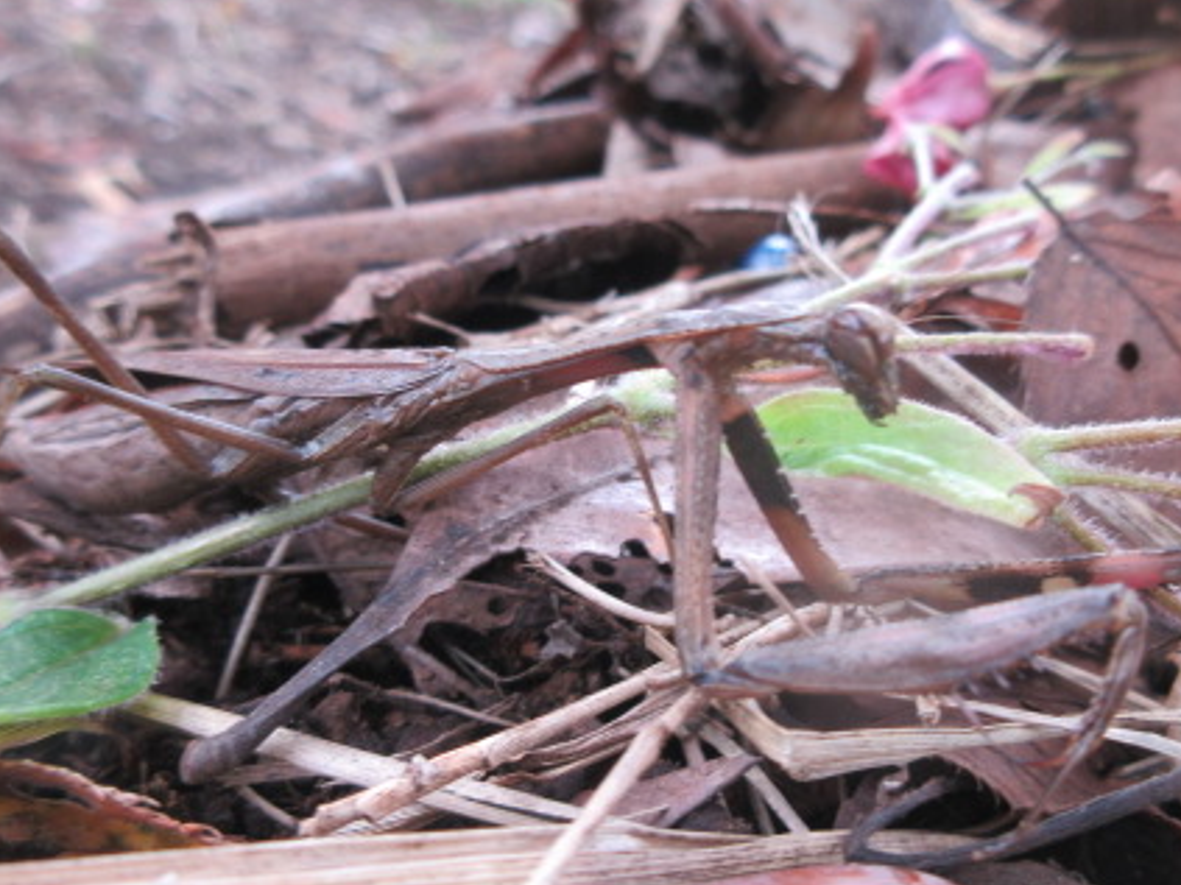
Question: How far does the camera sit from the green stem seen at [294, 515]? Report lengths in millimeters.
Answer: 95 mm.

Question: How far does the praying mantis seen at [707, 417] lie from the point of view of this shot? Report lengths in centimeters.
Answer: That's 8.3 cm.

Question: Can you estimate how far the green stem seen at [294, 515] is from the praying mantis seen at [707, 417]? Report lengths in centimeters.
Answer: Straight line: 2.7 cm.

